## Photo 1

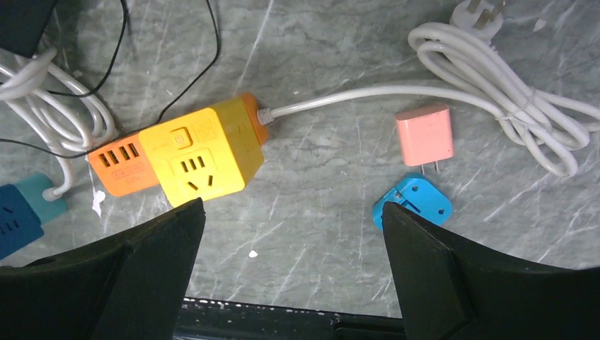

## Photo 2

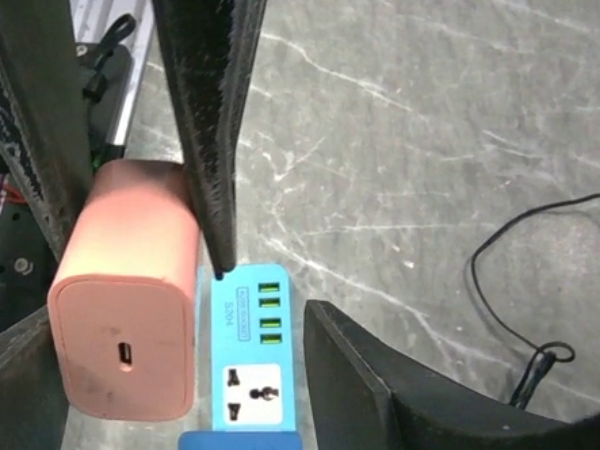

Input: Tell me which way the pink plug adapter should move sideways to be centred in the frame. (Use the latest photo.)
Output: right
